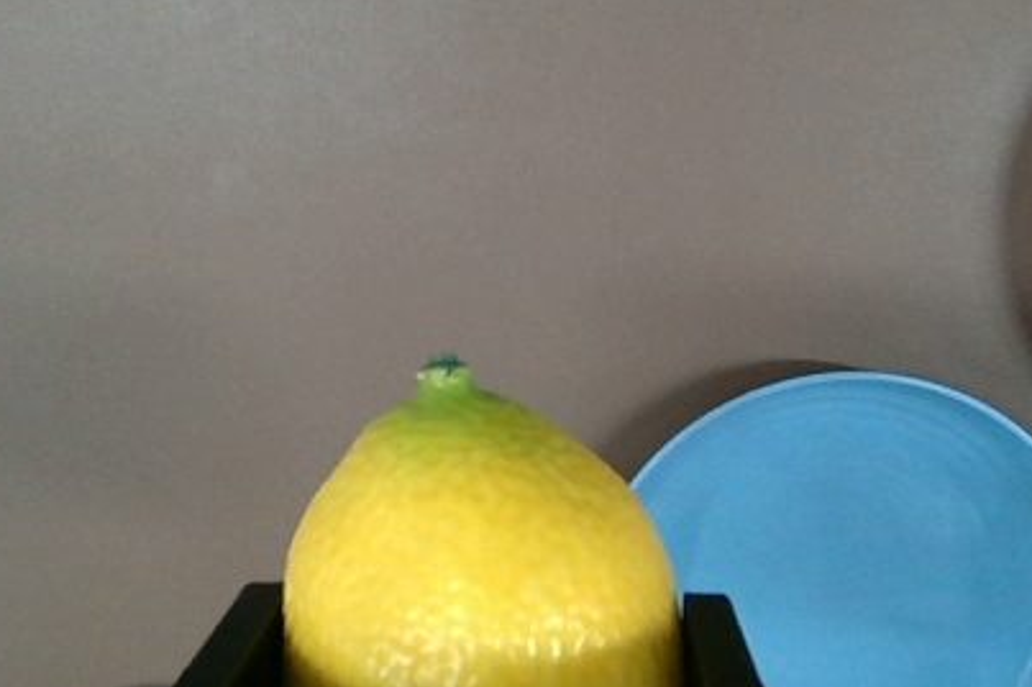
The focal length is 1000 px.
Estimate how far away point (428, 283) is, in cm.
37.9
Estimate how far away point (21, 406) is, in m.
0.388
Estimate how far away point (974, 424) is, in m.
0.364
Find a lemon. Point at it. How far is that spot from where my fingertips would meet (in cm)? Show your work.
Where the fingertips would meet: at (486, 663), depth ≈ 16.4 cm
Lemon: at (485, 637), depth ≈ 12.8 cm
Forward = object depth − fingertip depth = 12.8 − 16.4 = -3.6 cm
Right of the fingertips ≈ 0.2 cm
Down from the fingertips ≈ -1.7 cm
Straight-line distance = √(forward² + right² + down²) = √((-3.6)² + 0.2² + (-1.7)²) = 4.0 cm
